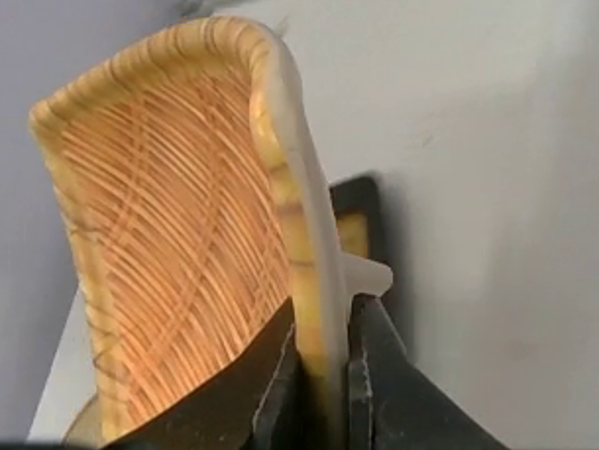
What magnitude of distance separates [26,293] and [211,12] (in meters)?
0.390

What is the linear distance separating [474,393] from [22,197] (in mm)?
654

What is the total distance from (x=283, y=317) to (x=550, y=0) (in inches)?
16.39

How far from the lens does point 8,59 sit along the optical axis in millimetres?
898

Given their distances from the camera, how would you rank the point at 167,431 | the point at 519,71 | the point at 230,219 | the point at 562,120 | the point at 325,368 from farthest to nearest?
the point at 519,71, the point at 562,120, the point at 230,219, the point at 325,368, the point at 167,431

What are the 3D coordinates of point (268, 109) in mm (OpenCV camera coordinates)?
(-5, -20, 134)

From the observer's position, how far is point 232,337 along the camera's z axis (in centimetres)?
22.9

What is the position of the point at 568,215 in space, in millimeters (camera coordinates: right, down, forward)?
(104, -4, 290)

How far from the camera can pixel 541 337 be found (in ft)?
0.934

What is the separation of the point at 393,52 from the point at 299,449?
0.510 meters

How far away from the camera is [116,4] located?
3.175ft

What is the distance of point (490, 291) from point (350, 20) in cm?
30.3

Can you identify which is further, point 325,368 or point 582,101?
point 582,101

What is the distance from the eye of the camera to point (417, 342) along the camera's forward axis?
0.477 m

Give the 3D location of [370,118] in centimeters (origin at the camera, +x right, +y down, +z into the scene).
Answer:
(5.5, -8.1, 58.5)

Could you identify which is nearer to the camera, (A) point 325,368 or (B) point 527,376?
(A) point 325,368

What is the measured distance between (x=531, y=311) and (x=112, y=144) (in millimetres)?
159

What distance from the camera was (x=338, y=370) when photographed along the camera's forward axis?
4.65 inches

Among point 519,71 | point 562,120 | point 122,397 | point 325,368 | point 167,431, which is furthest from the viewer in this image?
point 519,71

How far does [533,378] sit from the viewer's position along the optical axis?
284mm

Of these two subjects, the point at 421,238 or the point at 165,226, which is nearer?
the point at 165,226

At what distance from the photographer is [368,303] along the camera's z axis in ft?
0.446

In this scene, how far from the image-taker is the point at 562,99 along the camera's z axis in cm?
29.0
